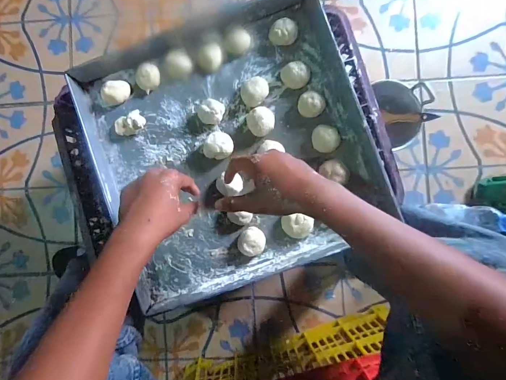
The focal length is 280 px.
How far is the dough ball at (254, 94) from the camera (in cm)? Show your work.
Endpoints: (254, 76), (254, 107)
Physical size ≈ 5.6 cm
Size in the image = 107 - 76 = 31 px
Depth = focal length · physical size / size in the image = 280 · 5.6 / 31 = 50.6 cm
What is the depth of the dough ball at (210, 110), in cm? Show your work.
Endpoints: (196, 111), (225, 111)
Physical size ≈ 5.4 cm
Size in the image = 225 - 196 = 29 px
Depth = focal length · physical size / size in the image = 280 · 5.4 / 29 = 52.1 cm
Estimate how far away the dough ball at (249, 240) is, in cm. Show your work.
Endpoints: (251, 226), (251, 257)
Physical size ≈ 5.6 cm
Size in the image = 257 - 226 = 31 px
Depth = focal length · physical size / size in the image = 280 · 5.6 / 31 = 50.6 cm
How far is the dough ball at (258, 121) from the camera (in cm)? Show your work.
Endpoints: (260, 106), (260, 137)
Physical size ≈ 5.8 cm
Size in the image = 137 - 106 = 31 px
Depth = focal length · physical size / size in the image = 280 · 5.8 / 31 = 52.4 cm
